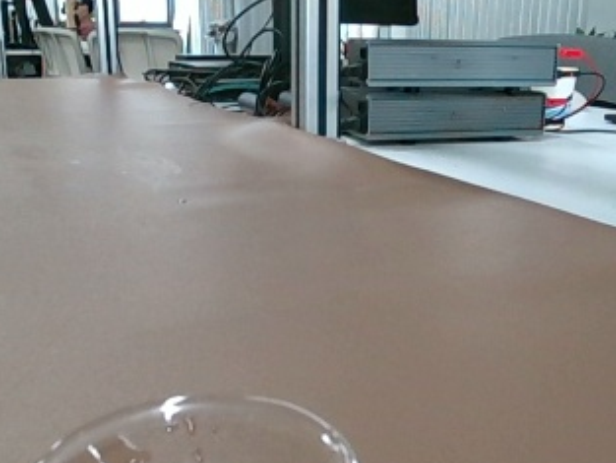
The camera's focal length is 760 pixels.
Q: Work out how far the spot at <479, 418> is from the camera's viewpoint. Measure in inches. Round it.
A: 10
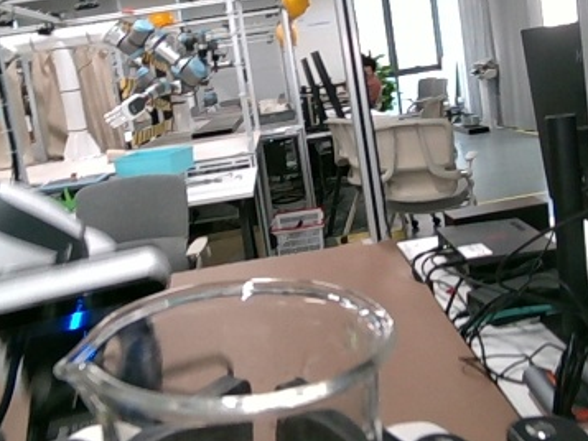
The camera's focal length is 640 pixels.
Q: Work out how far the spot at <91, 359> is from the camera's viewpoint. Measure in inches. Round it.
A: 5
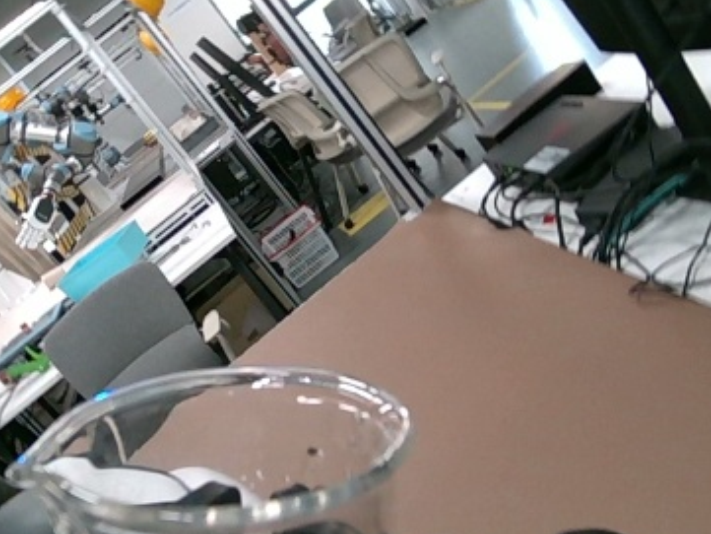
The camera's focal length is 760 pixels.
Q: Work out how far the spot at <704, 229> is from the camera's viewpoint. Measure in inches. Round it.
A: 34
